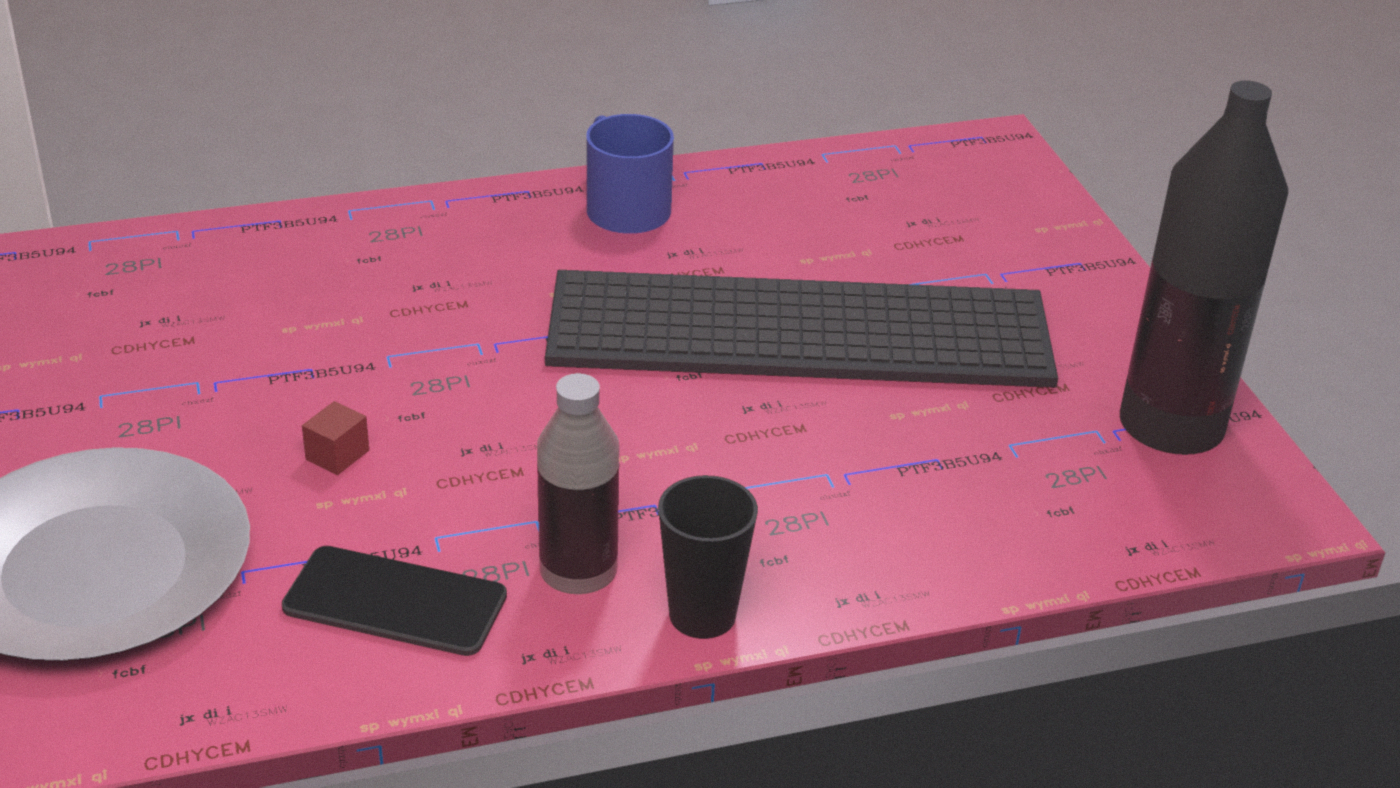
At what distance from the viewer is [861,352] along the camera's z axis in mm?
1637

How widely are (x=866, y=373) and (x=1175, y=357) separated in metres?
0.259

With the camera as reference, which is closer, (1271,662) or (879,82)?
(1271,662)

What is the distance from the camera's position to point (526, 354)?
1.646m

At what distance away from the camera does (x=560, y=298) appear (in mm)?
1689

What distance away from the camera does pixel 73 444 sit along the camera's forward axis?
1.530 meters

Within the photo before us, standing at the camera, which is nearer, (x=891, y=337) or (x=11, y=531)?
(x=11, y=531)

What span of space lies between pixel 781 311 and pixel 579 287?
17.9 cm

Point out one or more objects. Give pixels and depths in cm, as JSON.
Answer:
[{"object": "phone", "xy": [395, 600], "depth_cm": 139.2}, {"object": "mug", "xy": [626, 180], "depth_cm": 176.4}]

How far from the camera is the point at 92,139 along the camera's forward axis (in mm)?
3681

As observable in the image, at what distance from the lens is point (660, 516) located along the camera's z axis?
1330 millimetres

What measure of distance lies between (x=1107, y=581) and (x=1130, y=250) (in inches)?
18.28

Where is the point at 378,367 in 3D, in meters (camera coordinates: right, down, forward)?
(-0.271, -0.022, 1.624)

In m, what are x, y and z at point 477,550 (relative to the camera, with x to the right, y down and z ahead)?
(-0.167, 0.118, 1.449)

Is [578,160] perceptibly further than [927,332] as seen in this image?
Yes

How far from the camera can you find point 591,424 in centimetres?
134.0

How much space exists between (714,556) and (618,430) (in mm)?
270

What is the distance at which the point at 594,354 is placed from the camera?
1626mm
